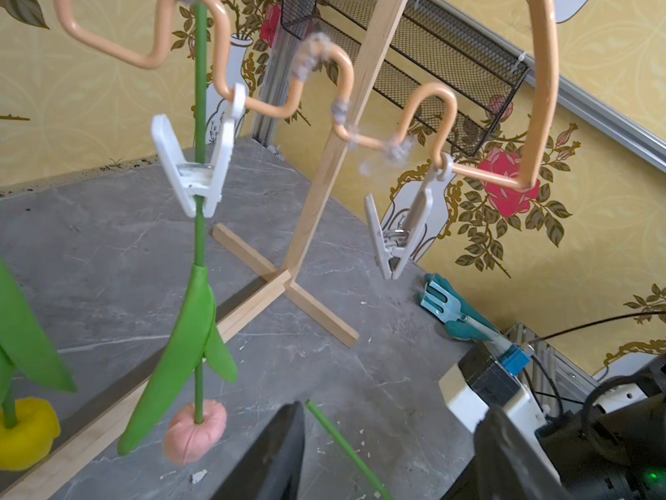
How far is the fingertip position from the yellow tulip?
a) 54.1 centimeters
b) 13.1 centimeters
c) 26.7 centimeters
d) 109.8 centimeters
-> c
